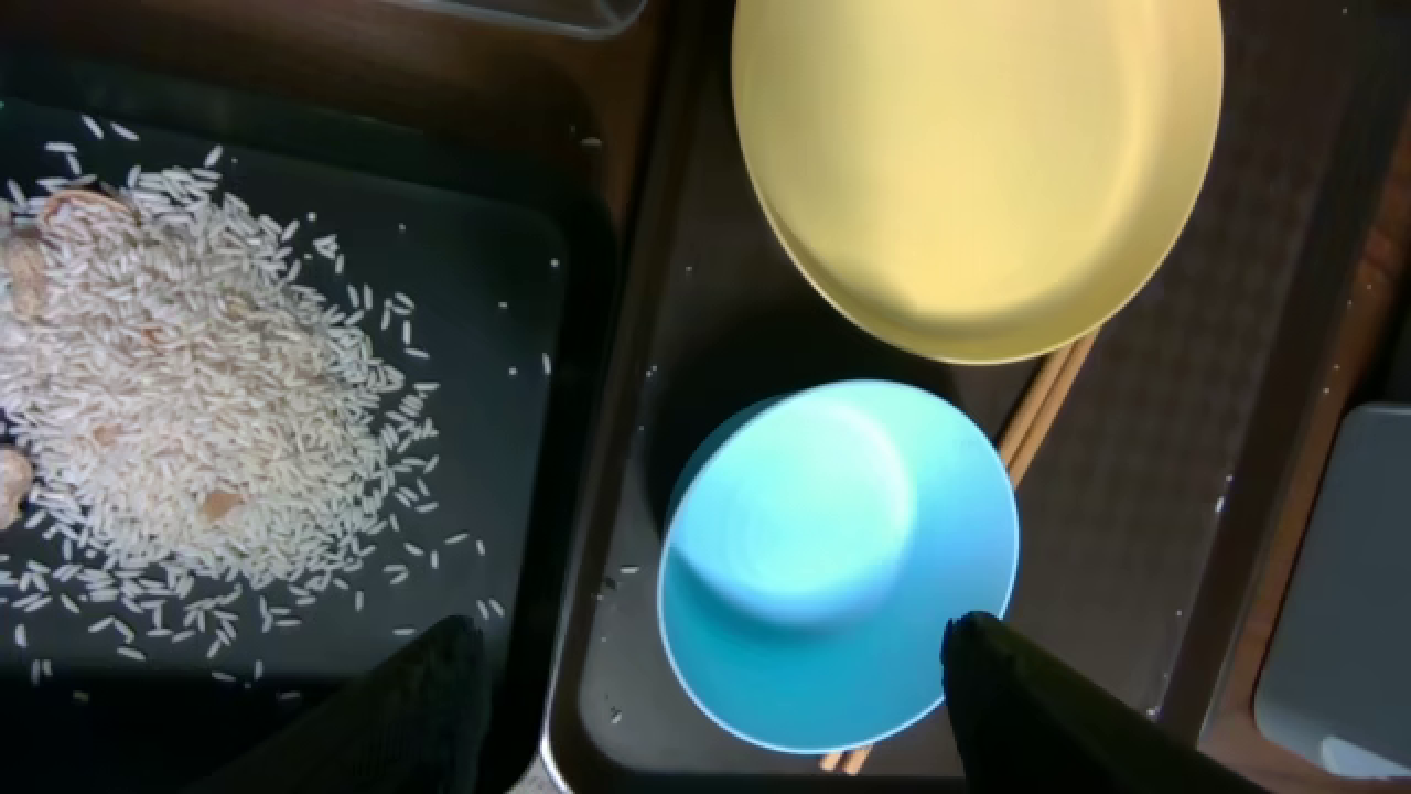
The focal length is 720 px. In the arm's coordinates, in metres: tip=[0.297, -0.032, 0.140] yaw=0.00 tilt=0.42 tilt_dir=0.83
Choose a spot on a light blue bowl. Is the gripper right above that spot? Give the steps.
Light blue bowl: pixel (845, 537)
Spot straight below the gripper: (582, 442)
Offset right in the picture ~ 0.096 m
Offset up in the picture ~ -0.042 m
Picture right, in the arm's axes = (cos(yaw), sin(yaw)) = (cos(0.00), sin(0.00)) = (1.000, 0.000)
Picture up, in the arm's axes = (-sin(yaw), cos(yaw)) = (0.000, 1.000)
Move = offset right * picture right + offset up * picture up = 0.096 * (1.000, 0.000) + (-0.042) * (0.000, 1.000) = (0.096, -0.042) m
New position = tip + move = (0.297, -0.032) + (0.096, -0.042) = (0.393, -0.074) m
Distance to move = sqrt(0.096**2 + (-0.042)**2) = 0.105 m
Lined up (within 0.02 m)? 0.105 >= 0.02, so no
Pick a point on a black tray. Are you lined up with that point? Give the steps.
Black tray: pixel (508, 234)
Spot straight below the gripper: (582, 442)
Offset right in the picture ~ -0.020 m
Offset up in the picture ~ 0.063 m
Picture right, in the arm's axes = (cos(yaw), sin(yaw)) = (cos(0.00), sin(0.00)) = (1.000, 0.000)
Picture up, in the arm's axes = (-sin(yaw), cos(yaw)) = (0.000, 1.000)
Move = offset right * picture right + offset up * picture up = -0.020 * (1.000, 0.000) + 0.063 * (0.000, 1.000) = (-0.020, 0.063) m
New position = tip + move = (0.297, -0.032) + (-0.020, 0.063) = (0.277, 0.031) m
Distance to move = sqrt((-0.020)**2 + 0.063**2) = 0.066 m
Lined up (within 0.02 m)? 0.066 >= 0.02, so no
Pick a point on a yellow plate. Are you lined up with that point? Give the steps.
Yellow plate: pixel (977, 133)
Spot straight below the gripper: (582, 442)
Offset right in the picture ~ 0.141 m
Offset up in the picture ~ 0.103 m
Picture right, in the arm's axes = (cos(yaw), sin(yaw)) = (cos(0.00), sin(0.00)) = (1.000, 0.000)
Picture up, in the arm's axes = (-sin(yaw), cos(yaw)) = (0.000, 1.000)
Move = offset right * picture right + offset up * picture up = 0.141 * (1.000, 0.000) + 0.103 * (0.000, 1.000) = (0.141, 0.103) m
New position = tip + move = (0.297, -0.032) + (0.141, 0.103) = (0.438, 0.071) m
Distance to move = sqrt(0.141**2 + 0.103**2) = 0.175 m
Lined up (within 0.02 m)? 0.175 >= 0.02, so no
